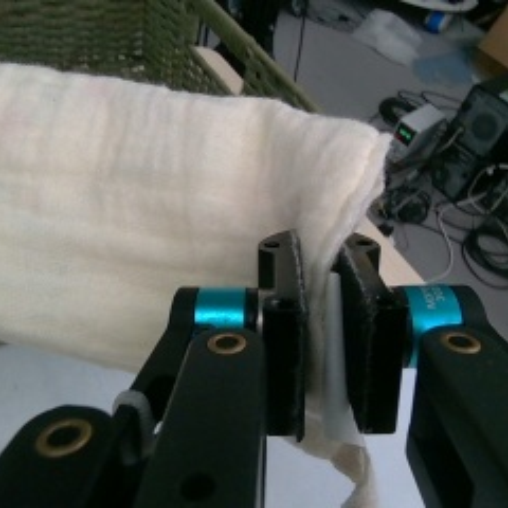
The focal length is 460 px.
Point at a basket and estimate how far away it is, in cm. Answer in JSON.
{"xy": [125, 39], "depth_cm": 44.4}
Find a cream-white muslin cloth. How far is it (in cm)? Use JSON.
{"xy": [41, 195], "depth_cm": 14.0}
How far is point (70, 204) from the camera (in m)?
0.140
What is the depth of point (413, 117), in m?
1.555
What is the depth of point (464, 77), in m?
2.248
